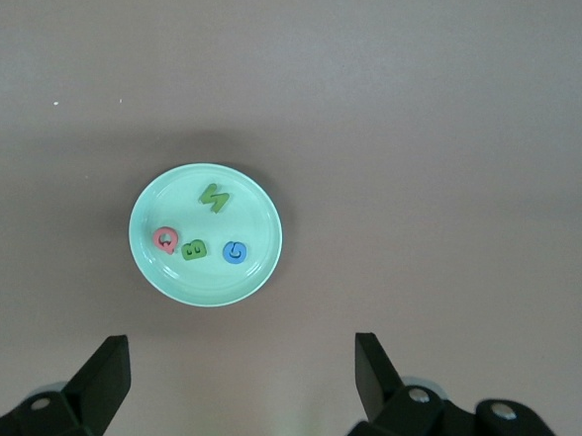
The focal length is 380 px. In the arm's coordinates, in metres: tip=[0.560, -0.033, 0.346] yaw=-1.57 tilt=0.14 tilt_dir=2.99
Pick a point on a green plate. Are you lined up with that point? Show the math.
Green plate: at (218, 251)
Going straight down, the gripper lands at: (261, 179)
Error right in the picture ≈ -0.061 m
Error up in the picture ≈ -0.099 m
Picture right, in the arm's axes = (cos(yaw), sin(yaw)) = (cos(-1.57), sin(-1.57)) = (0.001, -1.000)
Picture up, in the arm's axes = (-sin(yaw), cos(yaw)) = (1.000, 0.001)
Move = error right * picture right + error up * picture up = -0.061 * (0.001, -1.000) + (-0.099) * (1.000, 0.001) = (-0.099, 0.061) m
New position = tip + move = (0.560, -0.033) + (-0.099, 0.061) = (0.461, 0.028) m
Length of the move = sqrt((-0.099)^2 + 0.061^2) = 0.116 m
Lined up (within 0.02 m)? 0.116 >= 0.02, so no
